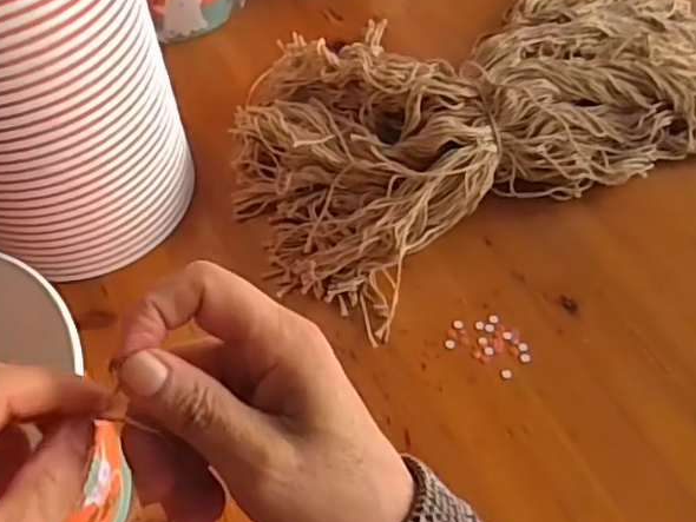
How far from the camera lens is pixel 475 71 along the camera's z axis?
0.507 metres

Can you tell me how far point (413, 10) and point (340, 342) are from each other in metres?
0.363

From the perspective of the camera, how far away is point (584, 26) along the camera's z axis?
53.9cm

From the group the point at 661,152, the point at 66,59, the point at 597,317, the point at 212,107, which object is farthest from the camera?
the point at 212,107

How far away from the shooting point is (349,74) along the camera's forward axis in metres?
0.500

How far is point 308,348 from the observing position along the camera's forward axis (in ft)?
0.767

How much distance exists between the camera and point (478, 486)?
0.402 meters

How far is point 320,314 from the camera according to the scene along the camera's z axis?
459 mm

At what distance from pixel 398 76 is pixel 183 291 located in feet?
1.037

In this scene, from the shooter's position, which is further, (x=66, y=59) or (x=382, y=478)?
(x=66, y=59)

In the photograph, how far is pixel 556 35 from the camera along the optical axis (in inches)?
20.84

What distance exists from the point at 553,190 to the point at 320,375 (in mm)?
327

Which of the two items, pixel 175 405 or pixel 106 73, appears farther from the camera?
pixel 106 73

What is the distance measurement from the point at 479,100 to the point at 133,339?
338mm

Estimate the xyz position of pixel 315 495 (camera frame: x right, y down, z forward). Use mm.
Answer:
(-11, 73, 223)

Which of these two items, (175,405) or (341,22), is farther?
(341,22)

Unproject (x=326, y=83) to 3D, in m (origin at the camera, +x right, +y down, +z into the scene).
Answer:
(-0.017, -0.129, 0.504)

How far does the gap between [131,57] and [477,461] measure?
32.8 cm

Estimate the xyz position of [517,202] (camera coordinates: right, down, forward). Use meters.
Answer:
(0.120, -0.043, 0.509)

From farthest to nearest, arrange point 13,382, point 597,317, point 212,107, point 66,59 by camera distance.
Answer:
point 212,107 → point 597,317 → point 66,59 → point 13,382

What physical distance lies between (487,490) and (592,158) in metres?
0.250

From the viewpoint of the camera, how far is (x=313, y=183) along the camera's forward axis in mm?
485

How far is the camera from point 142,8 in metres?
0.436
